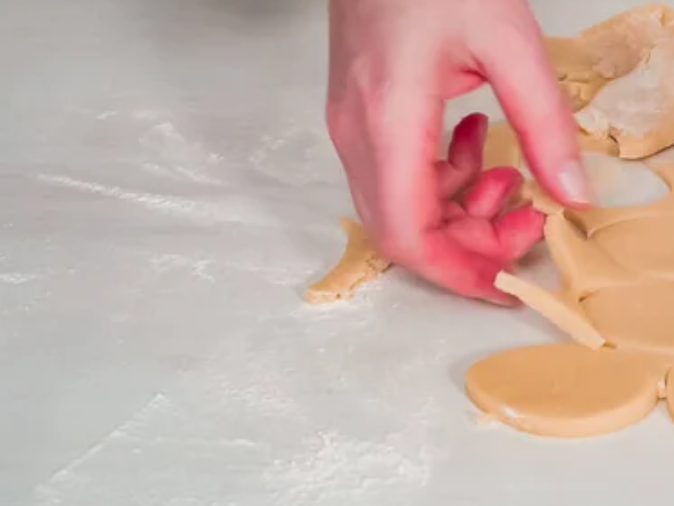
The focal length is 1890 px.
estimated 3D distance, the cookie dough at x=656, y=78 to the small dough piece at x=566, y=389: 20.8 cm
nearer to lens (the cookie dough at x=656, y=78 / the small dough piece at x=566, y=389): the small dough piece
the small dough piece at x=566, y=389 actual length: 6.7 cm
